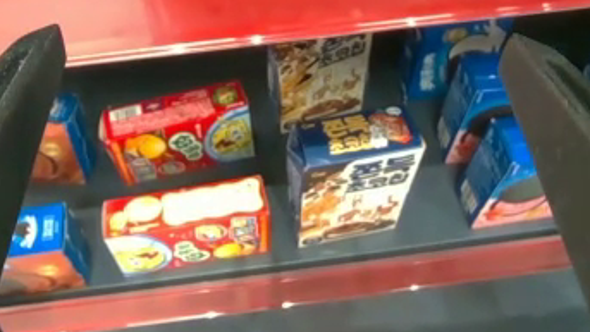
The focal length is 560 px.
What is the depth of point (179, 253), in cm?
55.8
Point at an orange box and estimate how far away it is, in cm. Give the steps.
Pixel: (174, 229)
Endpoints: (106, 240), (269, 213)
Apparent span = sqrt((269 - 106)**2 + (240 - 213)**2) = 165 px
Actual span ~ 15.4 cm
Depth = focal length * actual span / apparent span = 560 * 15.4 / 165 = 52.3 cm
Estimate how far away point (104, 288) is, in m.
0.570
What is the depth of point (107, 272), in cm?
57.7
